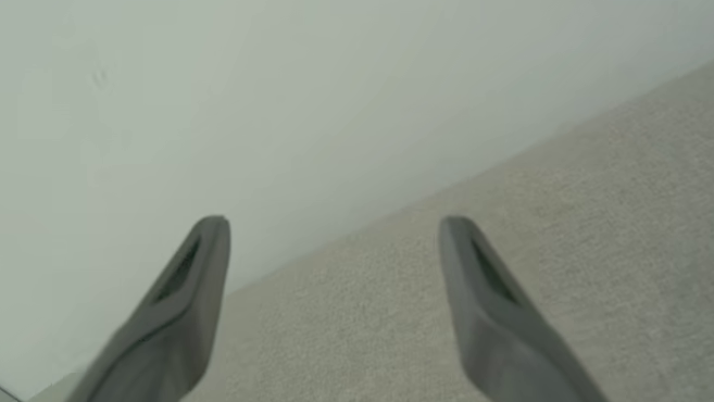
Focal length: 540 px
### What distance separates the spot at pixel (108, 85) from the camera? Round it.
61 centimetres

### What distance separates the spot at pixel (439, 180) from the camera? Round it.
64 centimetres

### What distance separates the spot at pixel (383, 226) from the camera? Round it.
46 centimetres

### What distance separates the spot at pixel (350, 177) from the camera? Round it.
65 centimetres

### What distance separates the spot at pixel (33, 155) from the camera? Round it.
68 centimetres

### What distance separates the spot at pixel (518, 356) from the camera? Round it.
8 centimetres

